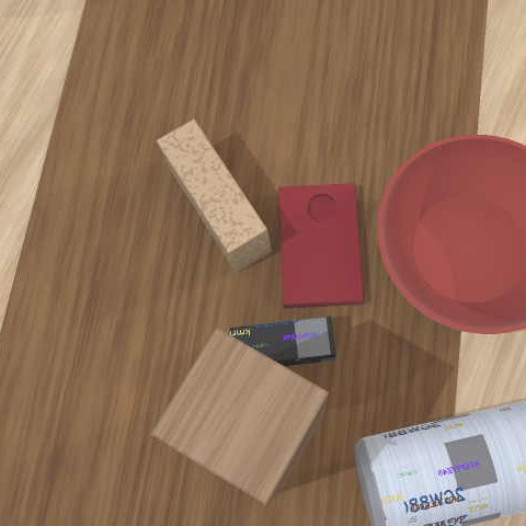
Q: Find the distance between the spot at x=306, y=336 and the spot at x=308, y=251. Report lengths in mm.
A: 54
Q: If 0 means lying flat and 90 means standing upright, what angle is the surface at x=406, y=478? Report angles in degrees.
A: 7
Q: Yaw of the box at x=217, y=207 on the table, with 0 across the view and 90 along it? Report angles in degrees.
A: 58
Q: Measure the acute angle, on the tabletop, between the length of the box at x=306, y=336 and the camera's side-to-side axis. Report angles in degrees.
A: 6
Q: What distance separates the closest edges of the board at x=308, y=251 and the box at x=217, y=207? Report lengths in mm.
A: 6
